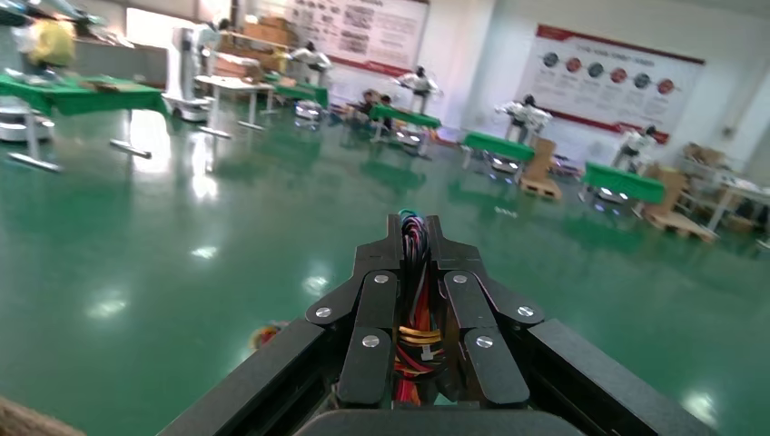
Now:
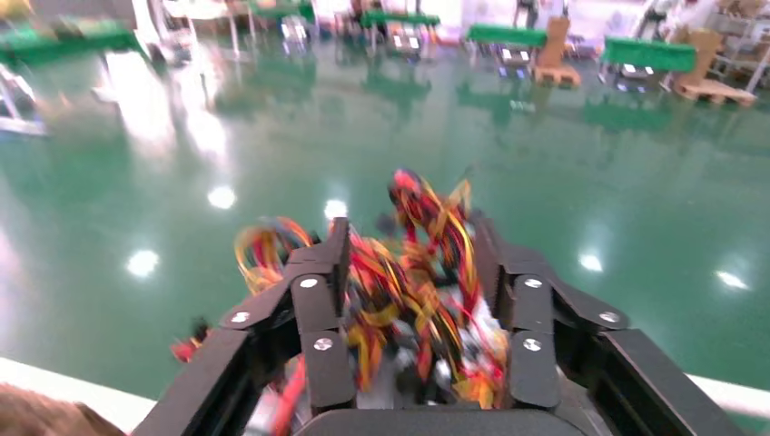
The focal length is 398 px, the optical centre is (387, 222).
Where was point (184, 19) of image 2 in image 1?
[210, 87]
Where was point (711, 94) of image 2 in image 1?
[677, 226]
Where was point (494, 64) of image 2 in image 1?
[485, 169]
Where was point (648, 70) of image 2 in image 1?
[623, 196]
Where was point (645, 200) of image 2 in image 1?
[608, 318]
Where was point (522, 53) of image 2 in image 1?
[511, 164]
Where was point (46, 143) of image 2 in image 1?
[54, 179]
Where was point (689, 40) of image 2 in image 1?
[659, 176]
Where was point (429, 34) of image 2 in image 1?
[430, 134]
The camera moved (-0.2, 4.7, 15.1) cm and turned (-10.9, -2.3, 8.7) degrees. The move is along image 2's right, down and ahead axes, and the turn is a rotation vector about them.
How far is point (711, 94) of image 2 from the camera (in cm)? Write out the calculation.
Same point in image 1: (677, 226)
Lens distortion: small
Corrected for the turn = (677, 226) rotated by (10.9, 2.3, -8.7) degrees = (702, 100)
Disparity in x = 702 - 711 = -9 px, too small to triangulate
Depth by eye: about 471.4 cm
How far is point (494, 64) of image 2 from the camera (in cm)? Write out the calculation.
Same point in image 1: (485, 169)
Lens distortion: small
Corrected for the turn = (485, 169) rotated by (10.9, 2.3, -8.7) degrees = (492, 71)
Disparity in y = 71 - 64 = 7 px, too small to triangulate
Depth by eye: about 540.4 cm
